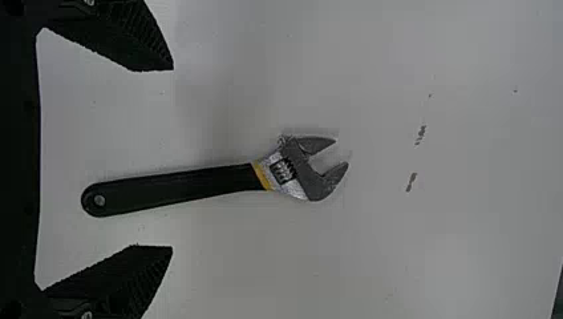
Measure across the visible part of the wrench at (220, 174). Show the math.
True span: about 18.2 cm
Edges: (96, 183), (349, 165)
Apparent span = sqrt((349 - 96)^2 + (183 - 165)^2) = 254 px
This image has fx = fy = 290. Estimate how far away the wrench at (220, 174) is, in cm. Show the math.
Distance from the camera = focal length * true span / apparent span = 290 * 18.2 / 254 = 20.8 cm
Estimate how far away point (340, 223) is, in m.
0.225
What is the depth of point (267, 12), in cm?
19.9
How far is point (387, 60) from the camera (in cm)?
20.8
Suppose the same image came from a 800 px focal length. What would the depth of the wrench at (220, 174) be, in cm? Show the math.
Distance from the camera = focal length * true span / apparent span = 800 * 18.2 / 254 = 57.3 cm
